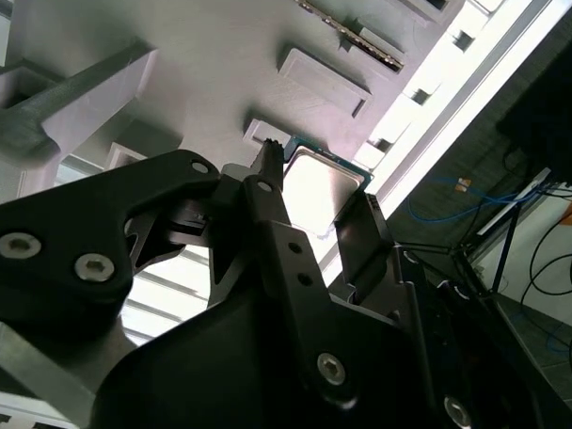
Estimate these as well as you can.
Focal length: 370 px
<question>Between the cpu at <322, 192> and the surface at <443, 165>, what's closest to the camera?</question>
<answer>cpu at <322, 192></answer>
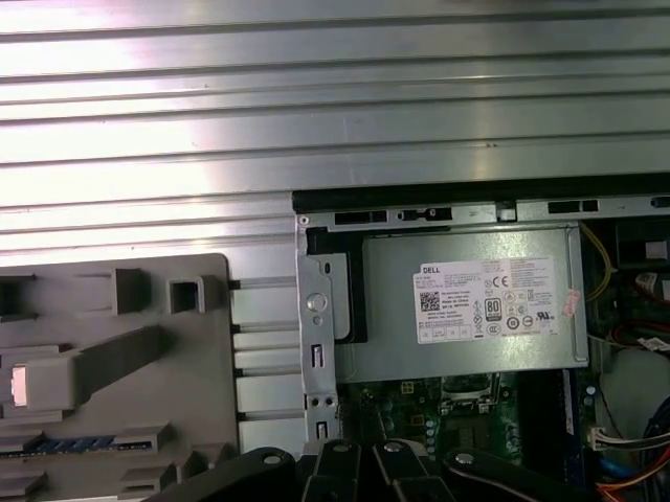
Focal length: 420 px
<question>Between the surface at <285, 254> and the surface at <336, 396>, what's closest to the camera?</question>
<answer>surface at <336, 396></answer>
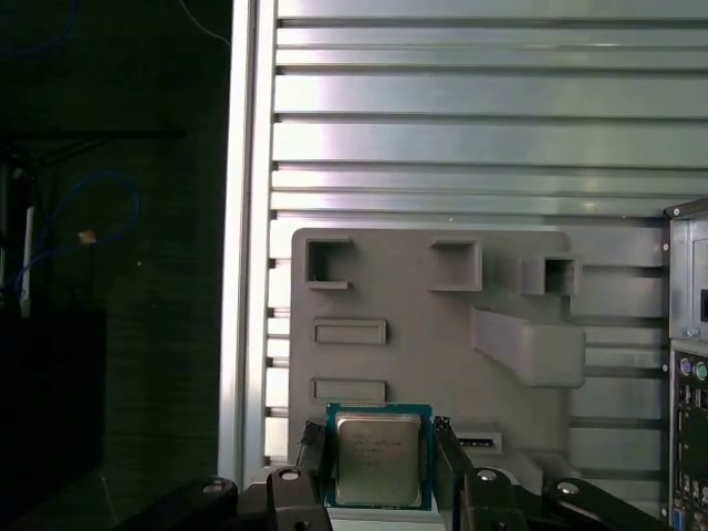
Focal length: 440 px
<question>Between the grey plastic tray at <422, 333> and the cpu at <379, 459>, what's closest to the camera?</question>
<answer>cpu</answer>
